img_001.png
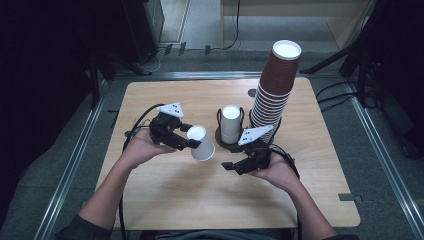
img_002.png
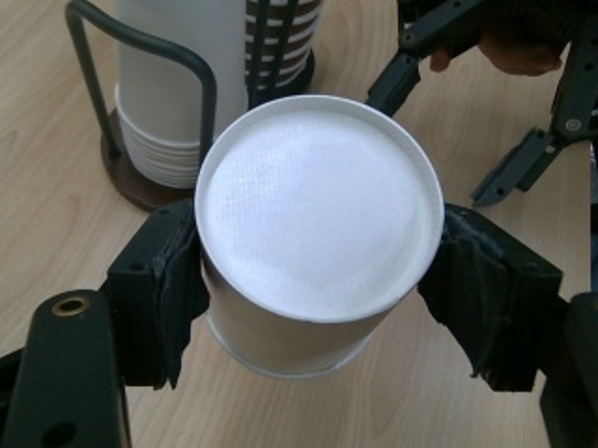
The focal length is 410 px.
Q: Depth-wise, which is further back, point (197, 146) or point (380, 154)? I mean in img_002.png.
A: Point (197, 146).
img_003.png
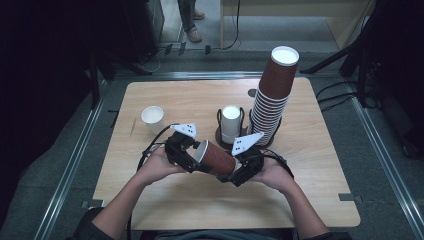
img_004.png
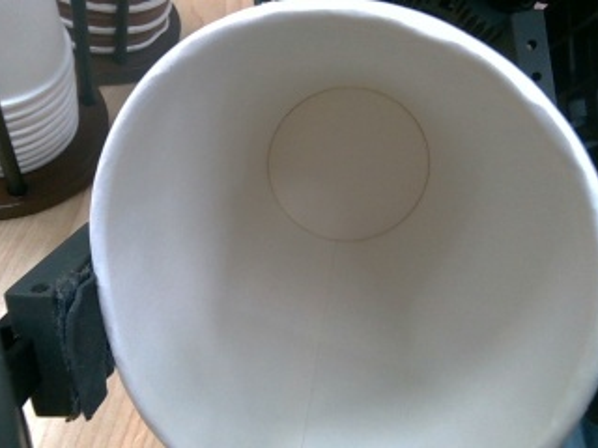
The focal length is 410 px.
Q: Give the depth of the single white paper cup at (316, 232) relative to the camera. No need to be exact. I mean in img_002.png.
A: 9 cm.
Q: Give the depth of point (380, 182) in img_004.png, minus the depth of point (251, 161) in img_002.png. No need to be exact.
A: 4 cm.
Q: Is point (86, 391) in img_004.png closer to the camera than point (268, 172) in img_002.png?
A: Yes.
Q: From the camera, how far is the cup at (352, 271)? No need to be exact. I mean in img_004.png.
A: 13 cm.
